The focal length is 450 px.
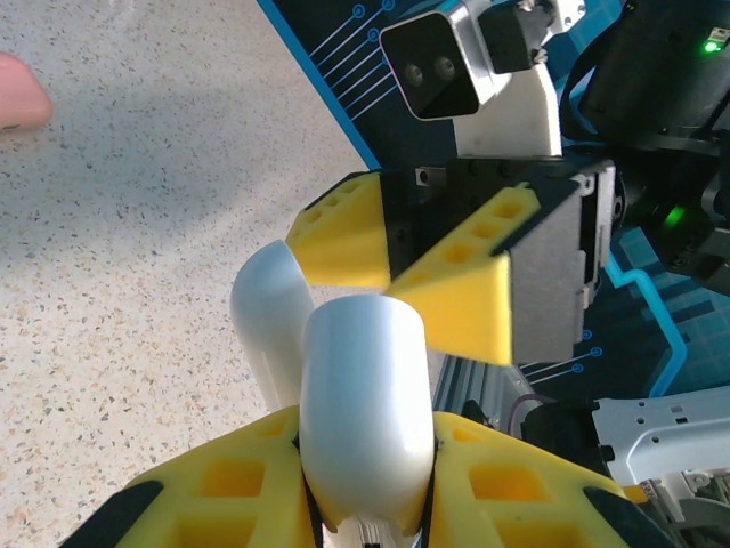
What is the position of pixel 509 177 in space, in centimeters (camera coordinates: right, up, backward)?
(5.7, 3.8, -17.5)

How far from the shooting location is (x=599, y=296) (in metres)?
0.671

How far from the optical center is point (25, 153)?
0.255 metres

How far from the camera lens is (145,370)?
257 mm

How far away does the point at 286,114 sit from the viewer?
1.686 feet

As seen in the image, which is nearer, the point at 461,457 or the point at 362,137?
the point at 461,457

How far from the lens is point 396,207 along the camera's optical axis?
8.37 inches

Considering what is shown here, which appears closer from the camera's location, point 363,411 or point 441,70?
point 363,411

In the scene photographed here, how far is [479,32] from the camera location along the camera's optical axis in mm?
158

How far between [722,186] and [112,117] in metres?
0.373

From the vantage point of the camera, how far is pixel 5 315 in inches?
8.41

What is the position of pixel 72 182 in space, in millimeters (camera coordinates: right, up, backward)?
(-180, 56, -270)

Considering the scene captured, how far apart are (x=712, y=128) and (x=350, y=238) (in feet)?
0.562

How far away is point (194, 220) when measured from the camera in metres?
0.335

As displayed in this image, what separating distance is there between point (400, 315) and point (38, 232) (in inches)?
9.95

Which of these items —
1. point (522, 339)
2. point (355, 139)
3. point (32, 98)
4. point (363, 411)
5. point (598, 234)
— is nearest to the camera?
point (363, 411)

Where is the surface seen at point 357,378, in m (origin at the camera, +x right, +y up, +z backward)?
(-0.001, -0.015, -0.064)

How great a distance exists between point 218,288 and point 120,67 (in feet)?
0.625

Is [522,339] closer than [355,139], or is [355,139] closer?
[522,339]

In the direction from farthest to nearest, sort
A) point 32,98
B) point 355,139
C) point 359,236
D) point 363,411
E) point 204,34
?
point 355,139, point 204,34, point 32,98, point 359,236, point 363,411

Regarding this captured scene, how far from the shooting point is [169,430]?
9.93 inches

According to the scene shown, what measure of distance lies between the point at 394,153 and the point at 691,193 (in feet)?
1.628

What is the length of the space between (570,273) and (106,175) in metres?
0.289
